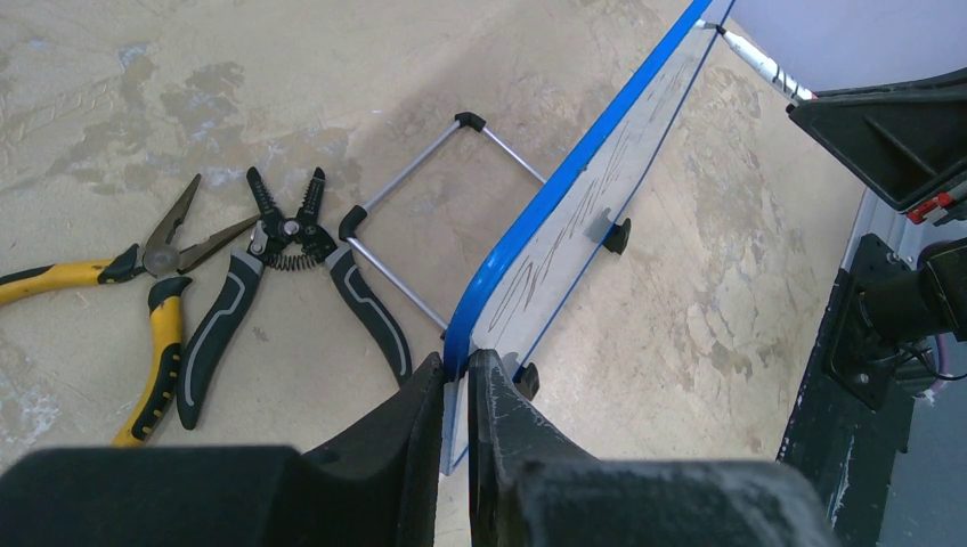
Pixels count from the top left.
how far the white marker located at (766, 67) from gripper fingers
The white marker located at (766, 67) is 10.3 inches away.
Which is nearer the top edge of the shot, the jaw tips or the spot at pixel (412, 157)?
The spot at pixel (412, 157) is nearer the top of the shot than the jaw tips.
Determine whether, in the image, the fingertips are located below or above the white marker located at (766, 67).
In the image, the fingertips are below the white marker located at (766, 67).
